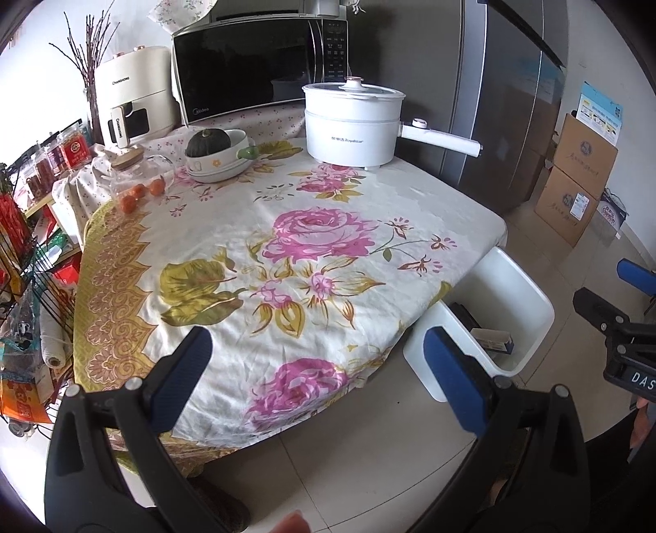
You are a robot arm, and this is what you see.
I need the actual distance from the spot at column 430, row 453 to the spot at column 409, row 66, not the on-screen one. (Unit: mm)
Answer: 983 mm
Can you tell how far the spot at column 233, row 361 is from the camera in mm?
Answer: 240 mm
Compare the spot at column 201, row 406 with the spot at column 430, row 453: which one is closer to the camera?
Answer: the spot at column 201, row 406
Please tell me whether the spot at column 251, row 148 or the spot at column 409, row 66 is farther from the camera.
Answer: the spot at column 409, row 66
